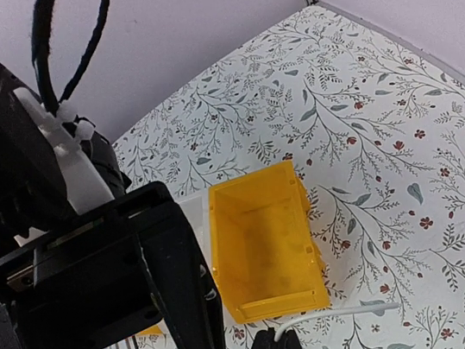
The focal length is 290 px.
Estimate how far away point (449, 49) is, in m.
0.43
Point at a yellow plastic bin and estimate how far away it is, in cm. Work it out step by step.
Position in the image: (267, 262)
Edge pixels: (246, 175), (278, 315)
Size in the image = √((278 − 246)² + (315 − 175)²) = 144 px
Physical size ≈ 18.1 cm
Distance from the camera = focal length × physical size / size in the image = 290 × 18.1 / 144 = 36.5 cm
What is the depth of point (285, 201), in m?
0.43
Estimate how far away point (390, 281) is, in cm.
32.9
